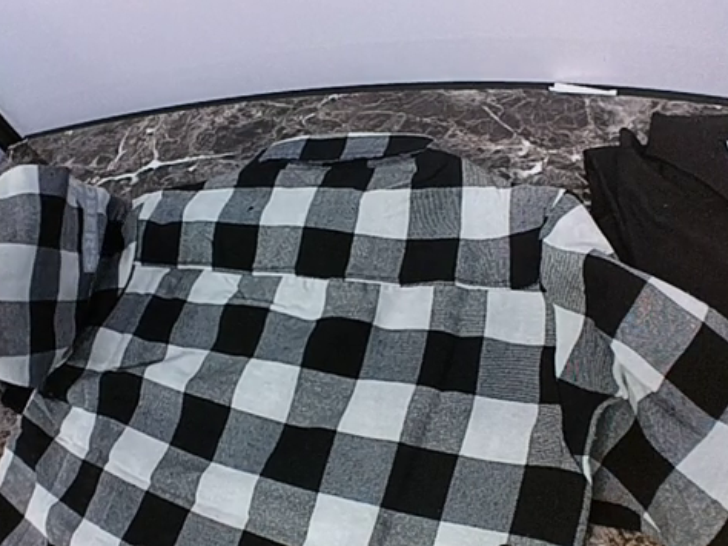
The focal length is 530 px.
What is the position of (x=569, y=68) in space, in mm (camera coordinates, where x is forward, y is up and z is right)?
(459, 198, 200)

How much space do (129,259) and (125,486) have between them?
0.21 metres

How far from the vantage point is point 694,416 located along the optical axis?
0.762ft

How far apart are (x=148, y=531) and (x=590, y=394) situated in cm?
29.3

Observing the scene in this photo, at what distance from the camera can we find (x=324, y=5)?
457 millimetres

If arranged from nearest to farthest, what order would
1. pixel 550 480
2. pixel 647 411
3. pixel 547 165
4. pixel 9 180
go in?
pixel 647 411 → pixel 550 480 → pixel 9 180 → pixel 547 165

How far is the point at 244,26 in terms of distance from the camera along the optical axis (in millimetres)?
493

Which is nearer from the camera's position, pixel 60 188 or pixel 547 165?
pixel 60 188

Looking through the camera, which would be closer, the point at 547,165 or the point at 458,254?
the point at 458,254

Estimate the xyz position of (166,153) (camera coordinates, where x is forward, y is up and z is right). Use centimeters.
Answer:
(52.9, 13.1, -21.0)

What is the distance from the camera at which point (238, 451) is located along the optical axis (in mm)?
325

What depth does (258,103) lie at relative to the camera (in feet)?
1.75

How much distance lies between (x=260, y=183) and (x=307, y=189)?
0.04 metres

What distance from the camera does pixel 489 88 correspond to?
48.8cm

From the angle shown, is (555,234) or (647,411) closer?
(647,411)

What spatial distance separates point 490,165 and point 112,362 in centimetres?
34.7

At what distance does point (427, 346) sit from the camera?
0.34m

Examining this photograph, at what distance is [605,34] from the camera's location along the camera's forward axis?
41.6 cm

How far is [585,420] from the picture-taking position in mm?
268

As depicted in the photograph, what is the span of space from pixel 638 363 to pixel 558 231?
10.1cm

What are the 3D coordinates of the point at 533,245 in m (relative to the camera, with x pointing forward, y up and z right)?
(0.344, 0.019, 0.115)

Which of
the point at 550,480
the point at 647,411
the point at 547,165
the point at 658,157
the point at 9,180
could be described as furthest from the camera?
the point at 547,165

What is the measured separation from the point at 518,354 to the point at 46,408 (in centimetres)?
37.4
